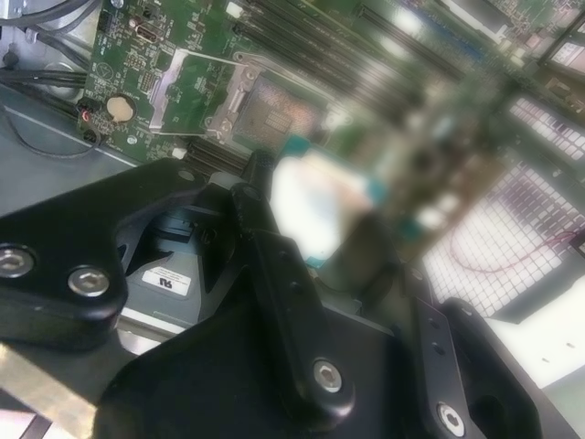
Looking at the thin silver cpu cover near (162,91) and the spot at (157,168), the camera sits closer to the spot at (157,168).
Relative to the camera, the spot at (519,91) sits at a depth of 26.5 cm.
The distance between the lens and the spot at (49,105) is 30.1 cm.
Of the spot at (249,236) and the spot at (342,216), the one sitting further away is the spot at (342,216).
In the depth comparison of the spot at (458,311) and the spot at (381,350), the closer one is the spot at (381,350).
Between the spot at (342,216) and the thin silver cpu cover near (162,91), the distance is 15.0 cm.
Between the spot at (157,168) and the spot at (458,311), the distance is 9.7 cm.
